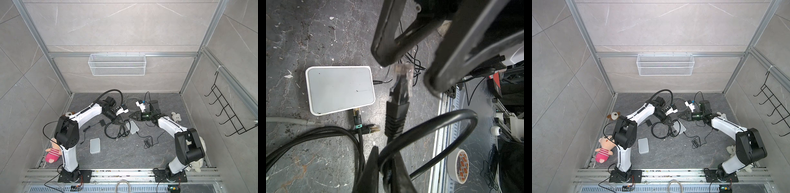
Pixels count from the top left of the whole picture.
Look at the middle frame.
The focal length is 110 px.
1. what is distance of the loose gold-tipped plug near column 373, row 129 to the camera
21.1 cm
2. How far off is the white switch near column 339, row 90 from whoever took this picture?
16.8 cm
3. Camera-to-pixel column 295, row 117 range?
14.8 cm
